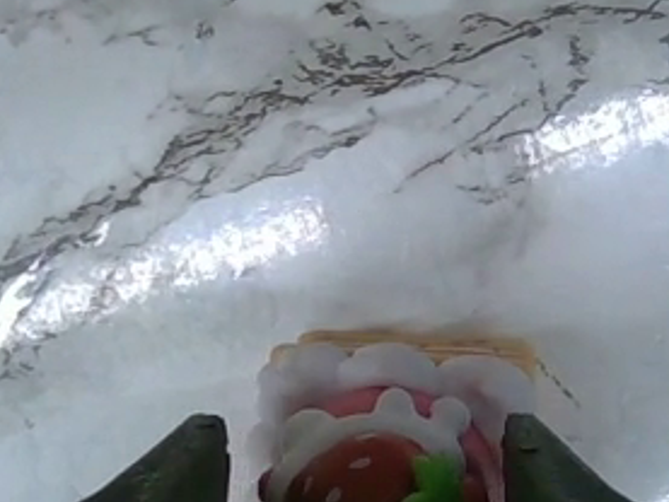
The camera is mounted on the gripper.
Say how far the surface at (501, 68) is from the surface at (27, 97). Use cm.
about 9.8 cm
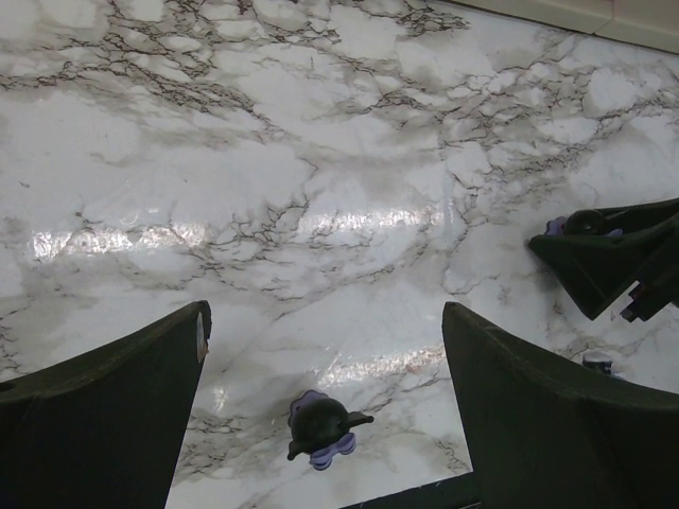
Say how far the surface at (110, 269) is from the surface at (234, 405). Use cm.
about 12.0 cm
